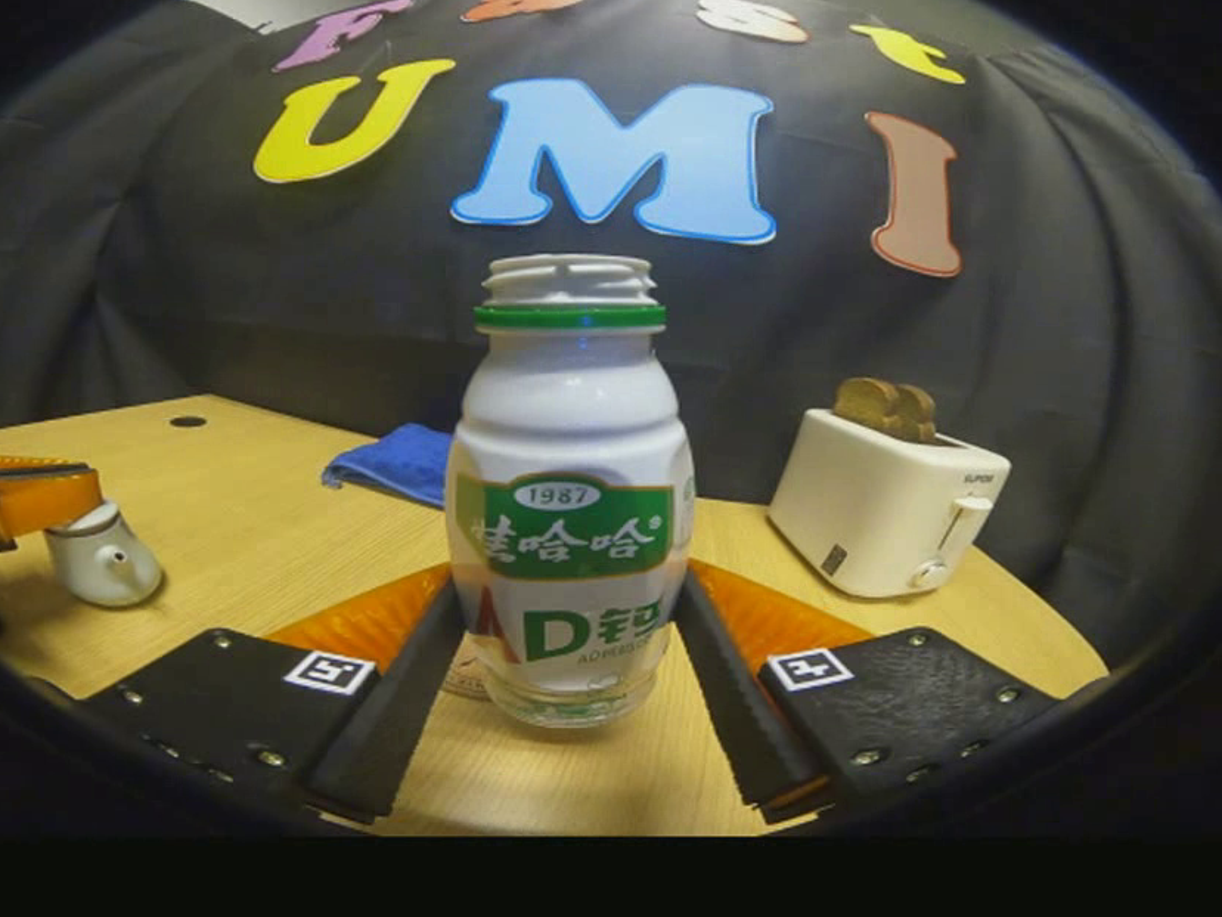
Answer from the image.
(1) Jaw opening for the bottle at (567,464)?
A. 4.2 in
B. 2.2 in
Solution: B
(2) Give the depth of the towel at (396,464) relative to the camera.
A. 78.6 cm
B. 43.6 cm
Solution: B
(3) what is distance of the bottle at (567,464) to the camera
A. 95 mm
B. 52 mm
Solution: A
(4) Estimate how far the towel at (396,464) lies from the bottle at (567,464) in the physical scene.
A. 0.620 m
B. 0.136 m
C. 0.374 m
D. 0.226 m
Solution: C
